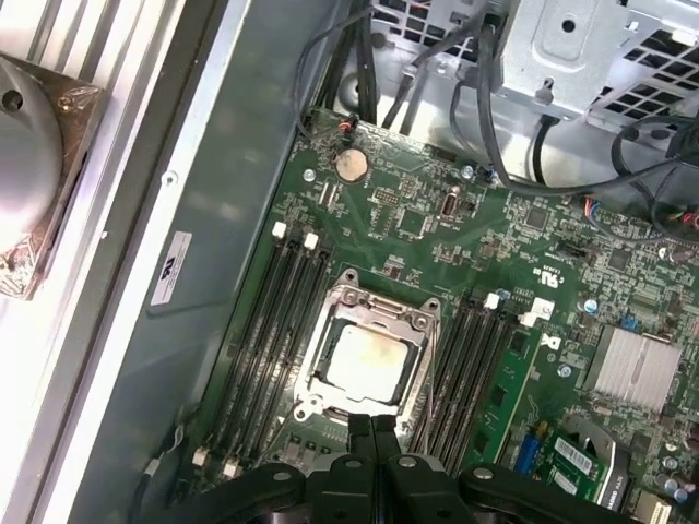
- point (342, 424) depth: 27.4 centimetres
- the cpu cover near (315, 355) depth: 27.2 centimetres
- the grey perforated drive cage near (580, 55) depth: 19.4 centimetres
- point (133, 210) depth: 12.8 centimetres
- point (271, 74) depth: 19.4 centimetres
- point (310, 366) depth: 27.4 centimetres
